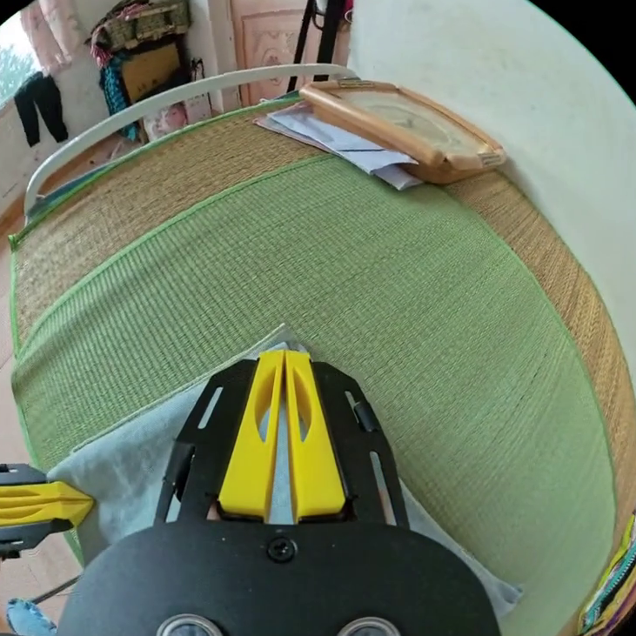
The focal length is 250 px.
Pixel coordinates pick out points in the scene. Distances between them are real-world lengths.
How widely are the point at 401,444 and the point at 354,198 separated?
14.65 inches

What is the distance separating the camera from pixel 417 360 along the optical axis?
0.941 ft

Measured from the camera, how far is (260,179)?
0.395 m

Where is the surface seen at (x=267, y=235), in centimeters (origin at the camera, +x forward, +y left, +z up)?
(33.8, 6.9, 11.9)

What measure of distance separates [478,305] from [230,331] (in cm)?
35.1

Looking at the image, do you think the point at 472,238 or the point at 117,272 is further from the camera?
the point at 472,238

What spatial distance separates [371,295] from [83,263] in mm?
452

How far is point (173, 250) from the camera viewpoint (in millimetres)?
309

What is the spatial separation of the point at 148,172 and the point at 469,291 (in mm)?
629

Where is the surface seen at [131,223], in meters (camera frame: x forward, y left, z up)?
(0.326, 0.302, 0.176)

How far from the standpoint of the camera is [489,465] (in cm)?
24.0

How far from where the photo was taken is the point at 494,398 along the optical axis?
0.279m

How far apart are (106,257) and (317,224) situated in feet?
1.091

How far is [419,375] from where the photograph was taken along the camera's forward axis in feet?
0.916

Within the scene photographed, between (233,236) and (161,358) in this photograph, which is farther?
(233,236)

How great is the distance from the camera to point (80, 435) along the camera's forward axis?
177 millimetres

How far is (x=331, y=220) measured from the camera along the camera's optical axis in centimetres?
36.6

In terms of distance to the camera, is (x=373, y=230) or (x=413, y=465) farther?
(x=373, y=230)

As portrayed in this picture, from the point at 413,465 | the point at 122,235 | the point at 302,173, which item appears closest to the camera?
the point at 413,465

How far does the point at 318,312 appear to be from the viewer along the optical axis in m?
0.295

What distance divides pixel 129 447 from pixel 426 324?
1.240 ft

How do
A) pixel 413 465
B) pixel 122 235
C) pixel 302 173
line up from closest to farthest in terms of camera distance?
pixel 413 465 → pixel 122 235 → pixel 302 173

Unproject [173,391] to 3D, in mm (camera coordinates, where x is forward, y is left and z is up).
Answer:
(223, 154, -75)
